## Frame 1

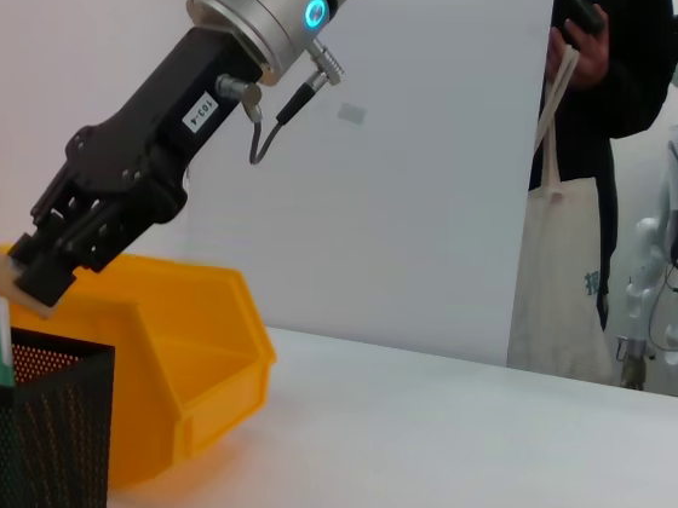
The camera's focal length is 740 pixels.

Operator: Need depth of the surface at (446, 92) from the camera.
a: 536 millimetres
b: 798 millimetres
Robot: b
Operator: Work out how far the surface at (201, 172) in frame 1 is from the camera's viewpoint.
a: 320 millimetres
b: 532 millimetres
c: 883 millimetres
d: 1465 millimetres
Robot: c
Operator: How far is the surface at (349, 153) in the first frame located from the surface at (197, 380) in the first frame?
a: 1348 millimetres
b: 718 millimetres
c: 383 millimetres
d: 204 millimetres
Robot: c
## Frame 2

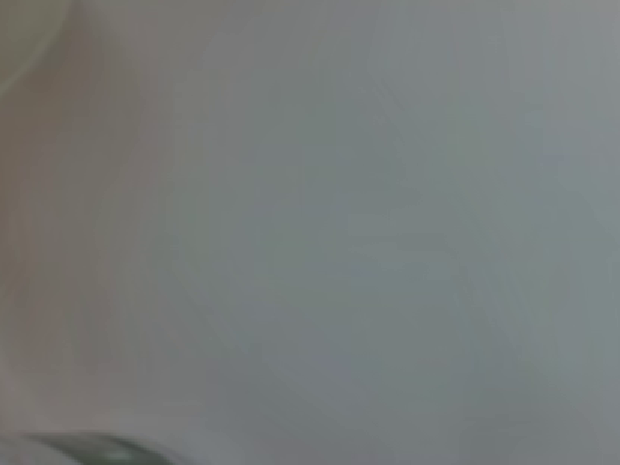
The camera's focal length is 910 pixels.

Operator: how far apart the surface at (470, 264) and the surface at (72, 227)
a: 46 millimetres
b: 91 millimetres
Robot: b
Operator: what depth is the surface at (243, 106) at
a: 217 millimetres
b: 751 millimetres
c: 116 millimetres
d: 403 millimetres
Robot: a
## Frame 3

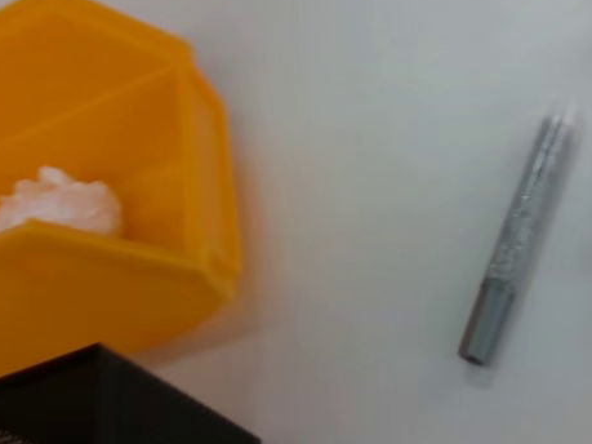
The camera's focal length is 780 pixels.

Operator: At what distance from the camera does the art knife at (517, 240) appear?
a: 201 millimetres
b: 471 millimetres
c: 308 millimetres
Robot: c
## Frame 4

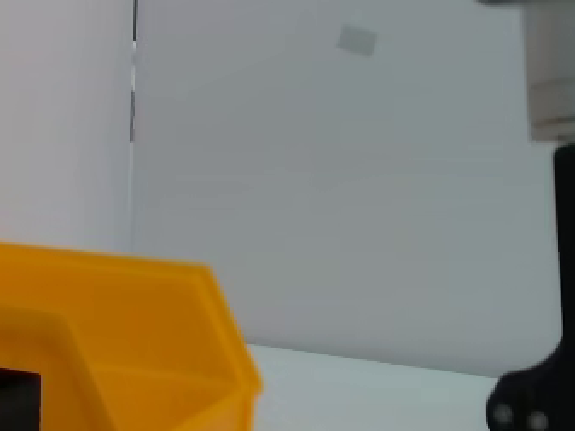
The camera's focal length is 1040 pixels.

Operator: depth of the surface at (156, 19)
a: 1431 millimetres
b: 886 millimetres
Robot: b
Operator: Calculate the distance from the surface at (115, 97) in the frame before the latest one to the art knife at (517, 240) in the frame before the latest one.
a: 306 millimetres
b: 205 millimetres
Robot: b
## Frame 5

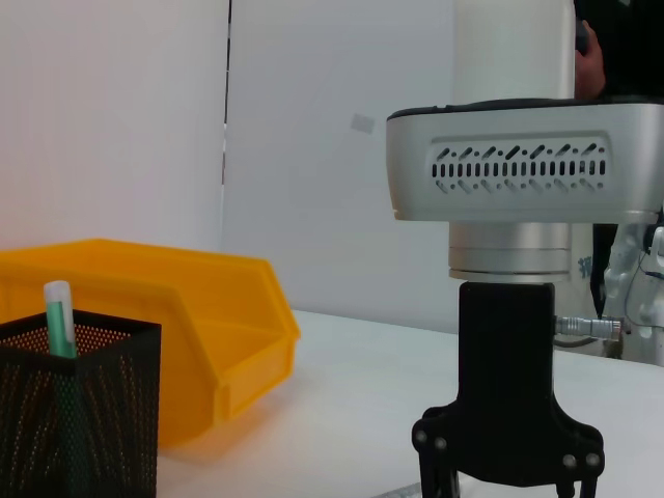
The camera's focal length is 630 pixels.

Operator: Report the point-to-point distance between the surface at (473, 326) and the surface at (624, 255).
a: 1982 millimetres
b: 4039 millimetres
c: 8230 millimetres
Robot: a
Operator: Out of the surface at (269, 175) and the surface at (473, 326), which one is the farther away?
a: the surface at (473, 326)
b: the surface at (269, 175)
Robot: b
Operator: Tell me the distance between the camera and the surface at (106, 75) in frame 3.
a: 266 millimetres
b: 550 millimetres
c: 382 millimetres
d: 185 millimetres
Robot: c
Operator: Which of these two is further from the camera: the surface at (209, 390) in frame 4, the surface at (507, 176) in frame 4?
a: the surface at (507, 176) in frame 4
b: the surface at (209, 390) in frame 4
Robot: a
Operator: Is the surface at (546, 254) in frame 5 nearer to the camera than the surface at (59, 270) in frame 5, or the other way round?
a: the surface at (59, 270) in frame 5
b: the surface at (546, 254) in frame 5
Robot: b
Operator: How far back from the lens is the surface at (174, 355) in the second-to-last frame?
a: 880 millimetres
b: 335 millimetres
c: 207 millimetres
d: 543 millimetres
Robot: d
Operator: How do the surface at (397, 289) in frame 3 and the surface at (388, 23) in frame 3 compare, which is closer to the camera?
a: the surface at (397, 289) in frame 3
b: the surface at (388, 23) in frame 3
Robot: a
